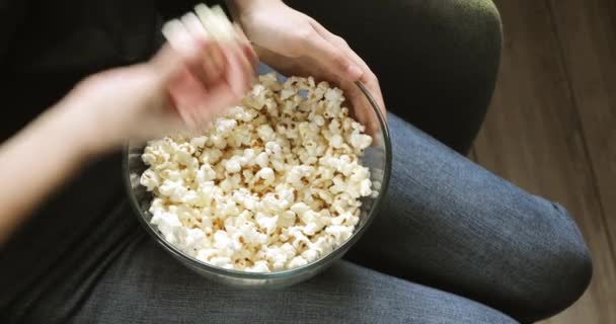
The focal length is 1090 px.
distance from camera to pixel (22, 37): 94.6 cm
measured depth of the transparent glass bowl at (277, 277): 90.3 cm
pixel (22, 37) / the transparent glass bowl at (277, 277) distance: 30.5 cm
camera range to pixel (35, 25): 94.6 cm
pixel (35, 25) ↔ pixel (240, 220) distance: 24.6 cm
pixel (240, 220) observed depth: 93.8 cm
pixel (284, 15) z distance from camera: 101.1 cm
